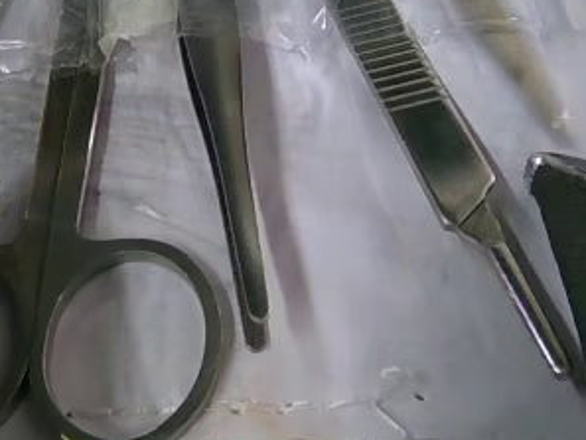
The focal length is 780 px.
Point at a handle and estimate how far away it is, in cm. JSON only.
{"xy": [79, 261], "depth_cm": 9.6}
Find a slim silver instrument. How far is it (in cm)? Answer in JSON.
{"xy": [452, 166], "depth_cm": 9.9}
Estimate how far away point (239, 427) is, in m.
0.082
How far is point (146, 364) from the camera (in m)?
0.088
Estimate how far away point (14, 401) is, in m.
0.087
